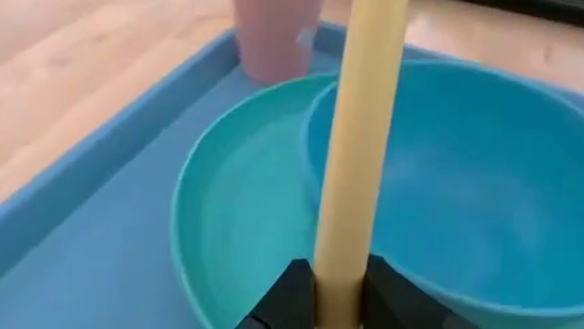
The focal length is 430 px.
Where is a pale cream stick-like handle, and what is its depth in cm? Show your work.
Position in the image: (357, 152)
Endpoints: (327, 161), (381, 168)
Span in the image = √((381 − 327)² + (168 − 161)²) = 54 px
True span ≈ 1.2 cm
Distance = focal length × true span ÷ span in the image = 430 × 1.2 ÷ 54 = 9.6 cm
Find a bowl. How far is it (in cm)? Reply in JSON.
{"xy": [522, 225], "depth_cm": 22.8}
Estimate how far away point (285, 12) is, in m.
0.307
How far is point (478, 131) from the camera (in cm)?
24.4
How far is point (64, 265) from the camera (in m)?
0.233
